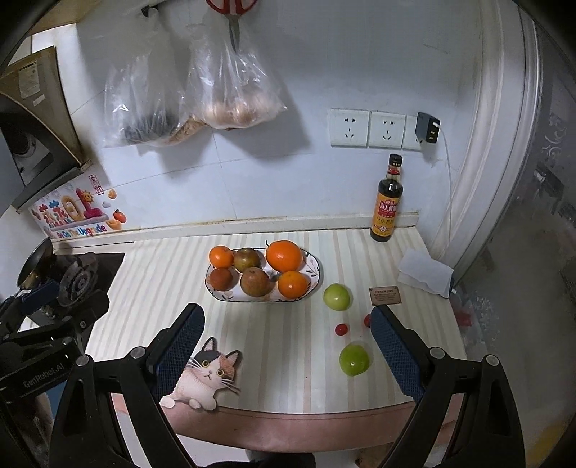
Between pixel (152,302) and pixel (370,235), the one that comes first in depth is pixel (152,302).
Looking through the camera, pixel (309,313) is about 46 cm away.
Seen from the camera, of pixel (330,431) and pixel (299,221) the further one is pixel (299,221).
